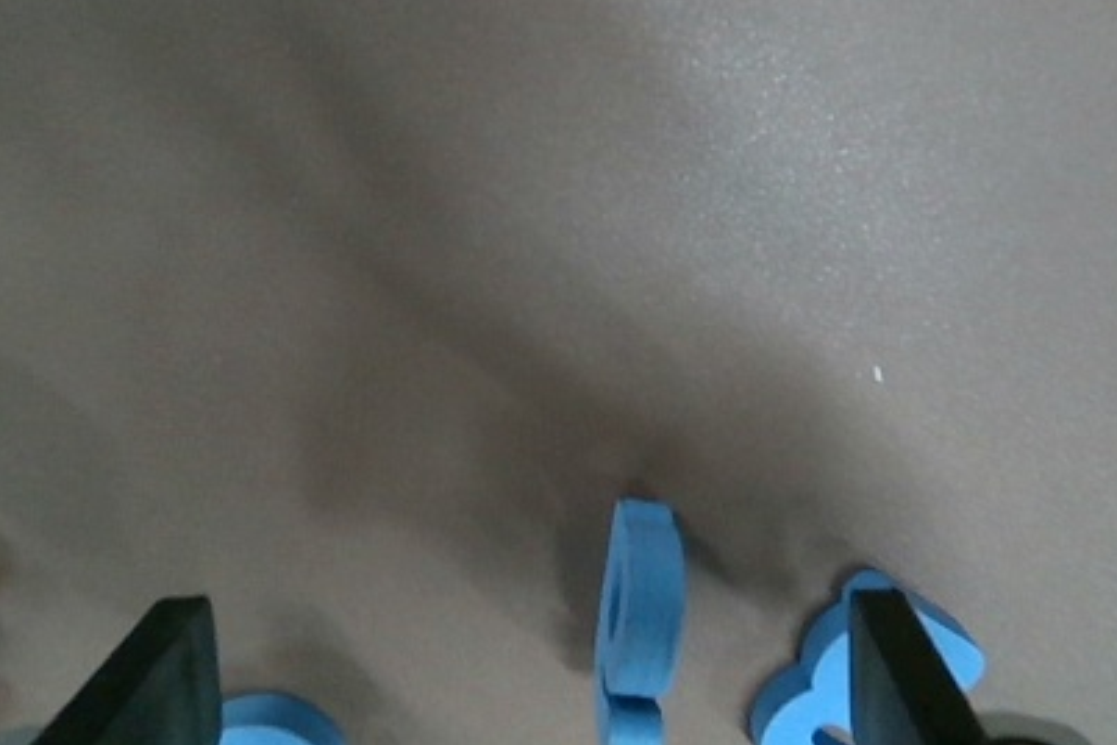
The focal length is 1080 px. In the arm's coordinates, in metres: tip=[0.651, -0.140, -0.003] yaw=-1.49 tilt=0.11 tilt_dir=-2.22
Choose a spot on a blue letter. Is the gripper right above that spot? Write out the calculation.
Blue letter: at (634, 629)
Spot straight below the gripper: (535, 603)
Gap right in the image ≈ 0.014 m
Gap up in the image ≈ 0.008 m (as if seen from straight overhead; perspective puts the point's pixel below the landing spot)
Image right, in the arm's axes = (cos(yaw), sin(yaw)) = (cos(-1.49), sin(-1.49)) = (0.081, -0.997)
Image up, in the arm's axes = (-sin(yaw), cos(yaw)) = (0.997, 0.081)
Move = gap right * image right + gap up * image up = 0.014 * (0.081, -0.997) + 0.008 * (0.997, 0.081) = (0.009, -0.013) m
New position = tip + move = (0.651, -0.140) + (0.009, -0.013) = (0.660, -0.153) m
Length of the move = sqrt(0.009^2 + (-0.013)^2) = 0.016 m
Lined up (within 0.02 m)? 0.016 < 0.02, so yes
